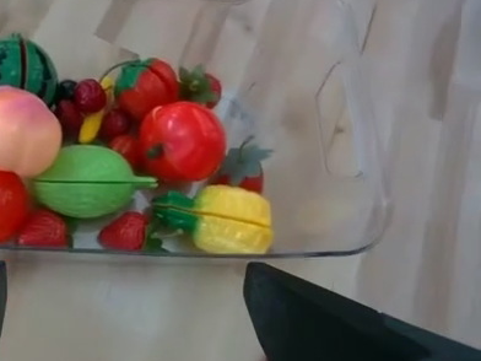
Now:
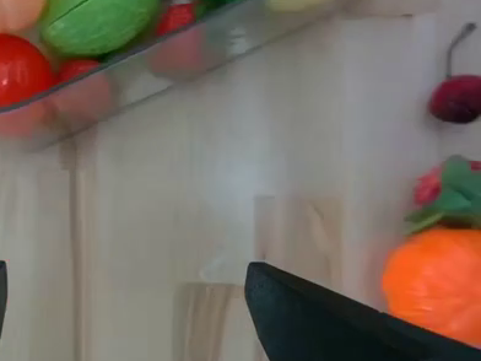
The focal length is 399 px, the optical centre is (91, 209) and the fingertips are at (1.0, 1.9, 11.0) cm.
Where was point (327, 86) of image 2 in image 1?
[209, 316]
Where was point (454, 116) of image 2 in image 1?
out of view
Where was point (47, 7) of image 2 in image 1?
[46, 171]
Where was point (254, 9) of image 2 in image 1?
[186, 241]
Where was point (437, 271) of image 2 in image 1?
out of view
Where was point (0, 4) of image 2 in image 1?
[20, 158]
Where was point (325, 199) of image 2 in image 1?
out of view
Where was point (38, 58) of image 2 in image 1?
[22, 196]
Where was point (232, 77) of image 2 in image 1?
[152, 276]
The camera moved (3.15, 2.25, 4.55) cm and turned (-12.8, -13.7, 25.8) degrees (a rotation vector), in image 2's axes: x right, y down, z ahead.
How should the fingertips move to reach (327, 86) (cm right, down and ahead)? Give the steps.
Same point in image 1: (209, 316)
Lens distortion: small
With the camera's turn undone = (209, 316) rotated by (12.8, 13.7, -25.8) degrees = (336, 144)
Disparity in y = 144 - 86 = 58 px
Pixels from centre = 144 - 209 = -65 px
Depth = (focal length · move down - pixels from centre · move ahead) / disparity = (399 · 2.25 - (-65) · 4.55) / 58 = (897.75 - (-295.75)) / 58 = 1193.5 / 58 = 20.6 cm
Right of the camera = (x - centre x) · depth / focal length = (327 - 91) · 20.6 / 399 = 12.2 cm
Down from the camera = (y - centre y) · depth / focal length = (86 - 209) · 20.6 / 399 = -6.4 cm
Offset = (right, down, depth) - fingertips = (12.2, -6.4, 20.6) - (1.0, 1.9, 11.0) = (11.2, -8.3, 9.6) cm
Would the fingertips close on that exact spot? no
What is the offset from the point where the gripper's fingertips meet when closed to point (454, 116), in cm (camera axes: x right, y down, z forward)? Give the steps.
Same point in image 1: out of view, so can't triangulate
Estimated depth ≈ 18.4 cm
Right of the camera ≈ 17.0 cm
Down from the camera ≈ -4.3 cm
Offset = (right, down, depth) - fingertips = (17.0, -4.3, 18.4) - (1.0, 1.9, 11.0) = (16.0, -6.2, 7.4) cm
Would the fingertips close on that exact spot? no
